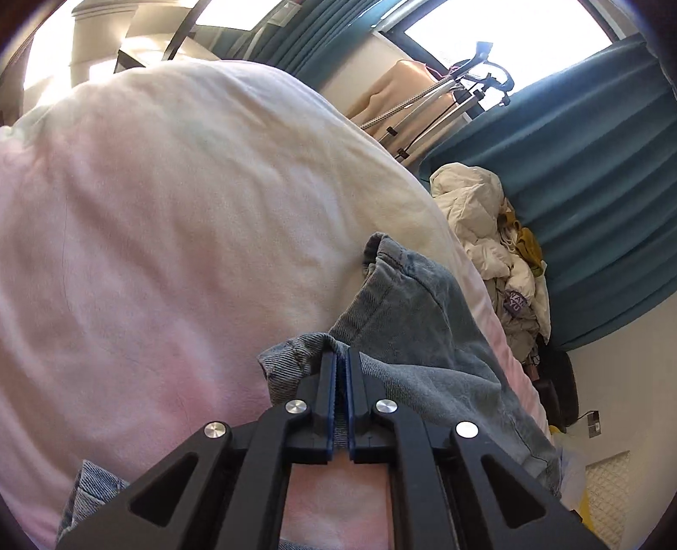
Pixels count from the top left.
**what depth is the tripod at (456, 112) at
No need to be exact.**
Approximately 76 centimeters

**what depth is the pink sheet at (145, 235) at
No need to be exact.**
Approximately 11 centimeters

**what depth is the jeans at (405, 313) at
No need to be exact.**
Approximately 17 centimeters

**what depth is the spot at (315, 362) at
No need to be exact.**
Approximately 11 centimeters

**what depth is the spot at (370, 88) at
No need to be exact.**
Approximately 93 centimeters

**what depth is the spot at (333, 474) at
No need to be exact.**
Approximately 11 centimeters

